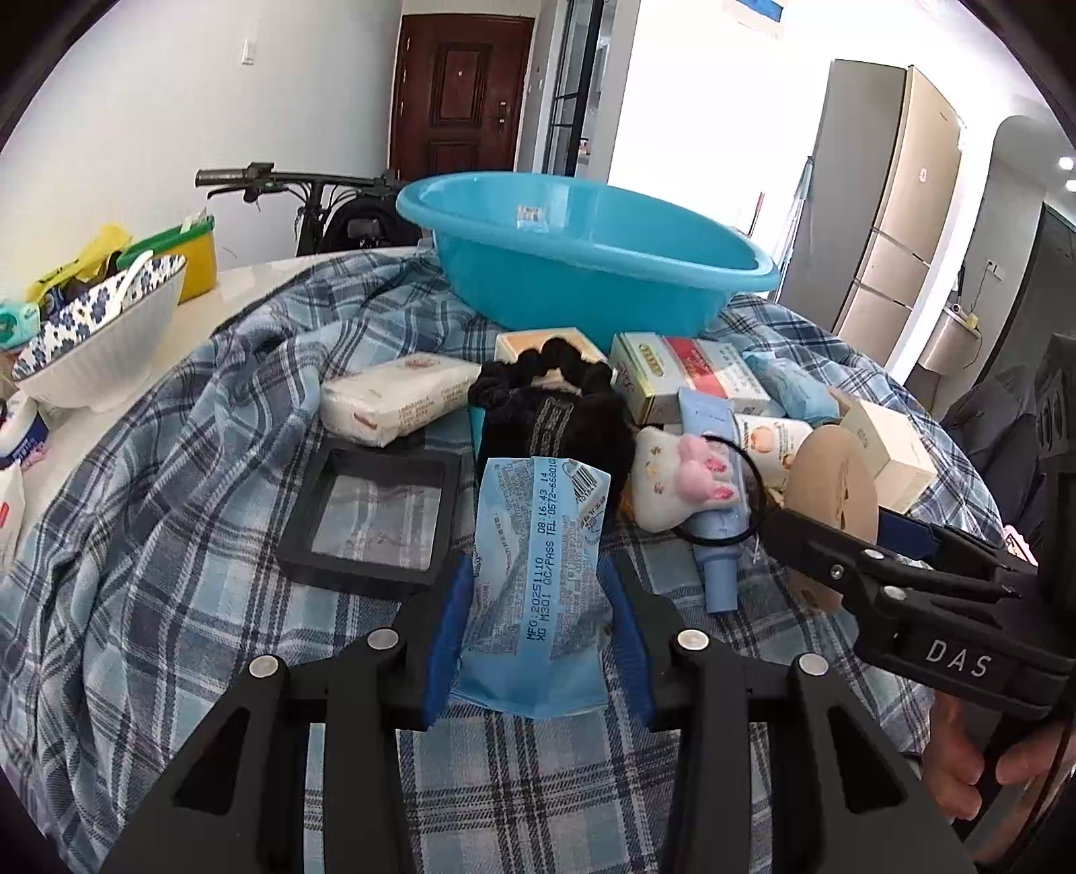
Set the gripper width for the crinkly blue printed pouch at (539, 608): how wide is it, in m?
0.034
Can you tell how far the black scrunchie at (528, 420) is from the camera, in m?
0.166
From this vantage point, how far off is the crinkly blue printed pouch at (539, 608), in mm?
93
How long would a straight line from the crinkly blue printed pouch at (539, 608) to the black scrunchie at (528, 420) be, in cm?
8.9
